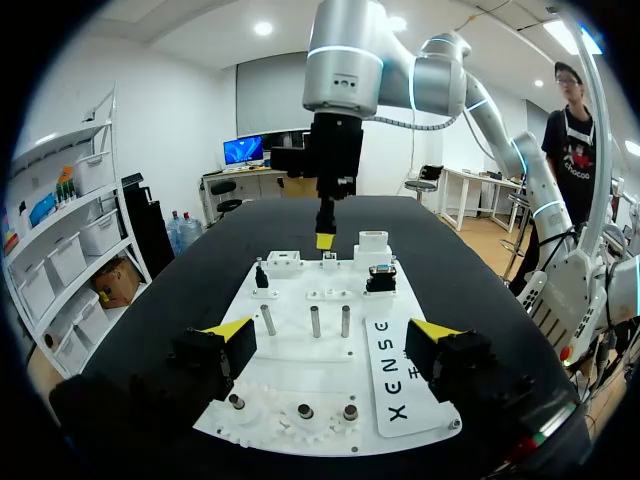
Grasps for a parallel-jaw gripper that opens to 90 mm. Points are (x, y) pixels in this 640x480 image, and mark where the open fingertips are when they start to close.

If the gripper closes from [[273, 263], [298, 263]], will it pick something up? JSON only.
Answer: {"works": false, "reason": "too_narrow"}

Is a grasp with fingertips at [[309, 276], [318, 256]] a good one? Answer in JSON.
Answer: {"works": false, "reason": "misses"}

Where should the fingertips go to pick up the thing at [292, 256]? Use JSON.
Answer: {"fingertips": [[262, 263], [310, 263]]}

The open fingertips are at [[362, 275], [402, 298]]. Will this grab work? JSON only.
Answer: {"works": true}

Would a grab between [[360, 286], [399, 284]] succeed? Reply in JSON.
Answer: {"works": true}

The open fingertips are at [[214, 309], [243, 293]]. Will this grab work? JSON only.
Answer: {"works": false, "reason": "misses"}

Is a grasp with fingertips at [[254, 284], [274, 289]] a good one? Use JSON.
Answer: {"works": true}

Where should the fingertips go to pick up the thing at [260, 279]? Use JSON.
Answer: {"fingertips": [[257, 297], [269, 277]]}

